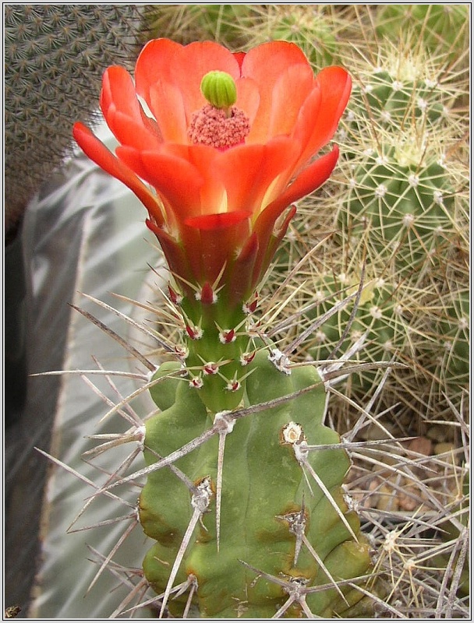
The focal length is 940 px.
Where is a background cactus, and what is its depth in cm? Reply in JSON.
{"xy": [54, 83], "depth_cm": 26.4}
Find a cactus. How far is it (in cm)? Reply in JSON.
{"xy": [226, 366], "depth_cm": 18.2}
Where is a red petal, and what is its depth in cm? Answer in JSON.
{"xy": [115, 168], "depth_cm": 16.2}
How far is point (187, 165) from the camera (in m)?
0.15
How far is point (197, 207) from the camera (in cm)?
16.0
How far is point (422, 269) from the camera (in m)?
0.27
